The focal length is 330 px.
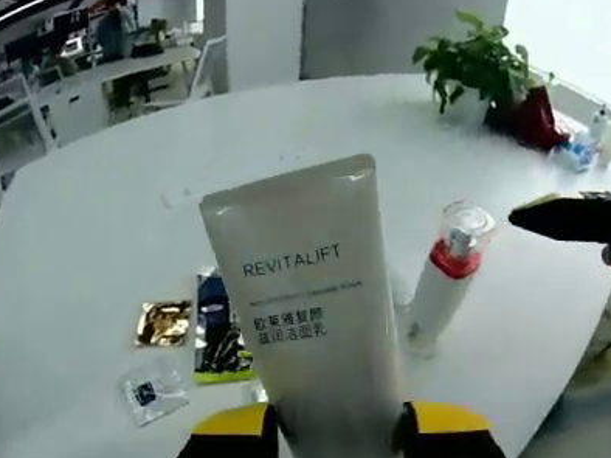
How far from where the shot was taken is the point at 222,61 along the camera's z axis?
99.06 inches

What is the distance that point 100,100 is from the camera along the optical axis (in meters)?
1.771

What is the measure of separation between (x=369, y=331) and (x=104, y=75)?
2.666 m

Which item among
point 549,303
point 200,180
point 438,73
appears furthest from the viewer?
point 438,73

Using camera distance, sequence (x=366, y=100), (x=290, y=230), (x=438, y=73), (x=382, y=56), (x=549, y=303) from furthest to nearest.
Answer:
(x=382, y=56) > (x=366, y=100) > (x=438, y=73) > (x=549, y=303) > (x=290, y=230)

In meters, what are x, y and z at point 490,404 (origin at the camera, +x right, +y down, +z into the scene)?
(0.185, 0.175, 0.258)

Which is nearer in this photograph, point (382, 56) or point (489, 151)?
point (489, 151)

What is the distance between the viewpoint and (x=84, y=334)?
0.326 m

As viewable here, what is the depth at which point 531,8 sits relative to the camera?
1489 millimetres

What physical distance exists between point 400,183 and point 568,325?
37.4cm

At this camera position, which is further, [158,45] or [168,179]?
[158,45]

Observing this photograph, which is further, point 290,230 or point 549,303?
point 549,303

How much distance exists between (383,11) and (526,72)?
90.66 inches

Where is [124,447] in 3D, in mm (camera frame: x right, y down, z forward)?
(-180, 202, 227)

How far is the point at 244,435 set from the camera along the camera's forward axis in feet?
0.257

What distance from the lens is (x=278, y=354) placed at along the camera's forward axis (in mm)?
84

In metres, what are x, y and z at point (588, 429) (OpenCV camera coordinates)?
(0.280, 0.196, 0.187)

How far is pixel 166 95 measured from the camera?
2.923 metres

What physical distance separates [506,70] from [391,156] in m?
0.460

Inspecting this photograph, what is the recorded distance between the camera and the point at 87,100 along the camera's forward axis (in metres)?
1.711

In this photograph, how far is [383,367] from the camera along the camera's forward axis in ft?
0.301

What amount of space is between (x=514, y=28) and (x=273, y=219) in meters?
2.618

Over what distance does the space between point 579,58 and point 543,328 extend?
2.236 metres
